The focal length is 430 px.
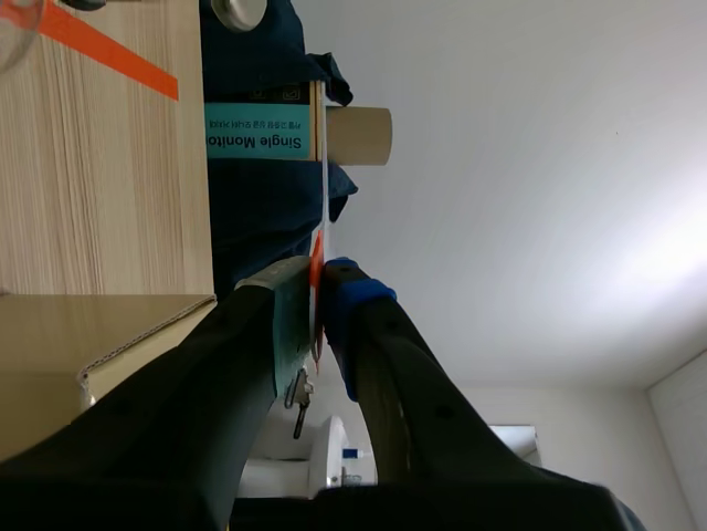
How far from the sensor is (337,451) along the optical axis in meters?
2.186

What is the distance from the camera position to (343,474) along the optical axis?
2.275 metres

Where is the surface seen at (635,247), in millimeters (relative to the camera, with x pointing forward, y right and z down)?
(1389, 894, -51)

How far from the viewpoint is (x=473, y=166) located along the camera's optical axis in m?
1.156

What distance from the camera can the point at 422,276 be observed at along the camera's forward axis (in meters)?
1.566

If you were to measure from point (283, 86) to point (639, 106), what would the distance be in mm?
899

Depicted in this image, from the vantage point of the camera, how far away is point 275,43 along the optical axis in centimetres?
50.4

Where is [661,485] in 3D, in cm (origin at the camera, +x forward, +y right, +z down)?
(214.3, 151.1, 111.6)

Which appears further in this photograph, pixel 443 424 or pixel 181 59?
pixel 181 59

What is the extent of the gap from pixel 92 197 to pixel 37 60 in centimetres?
8.1

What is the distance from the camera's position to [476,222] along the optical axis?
4.367ft

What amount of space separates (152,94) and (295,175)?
195mm

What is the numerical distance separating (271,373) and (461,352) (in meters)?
2.085

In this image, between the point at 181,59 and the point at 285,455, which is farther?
the point at 285,455

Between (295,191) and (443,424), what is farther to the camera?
(295,191)

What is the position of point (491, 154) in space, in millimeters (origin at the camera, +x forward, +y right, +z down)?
(1121, 339, -282)

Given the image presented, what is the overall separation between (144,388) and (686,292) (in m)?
1.972

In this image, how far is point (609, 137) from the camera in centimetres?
106.8

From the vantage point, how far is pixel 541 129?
1058 mm

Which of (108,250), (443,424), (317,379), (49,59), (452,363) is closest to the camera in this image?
(443,424)

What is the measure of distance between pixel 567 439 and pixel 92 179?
258.9cm

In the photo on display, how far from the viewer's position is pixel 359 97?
1.004 m

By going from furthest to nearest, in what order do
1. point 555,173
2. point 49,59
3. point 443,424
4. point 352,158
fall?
point 555,173
point 352,158
point 49,59
point 443,424
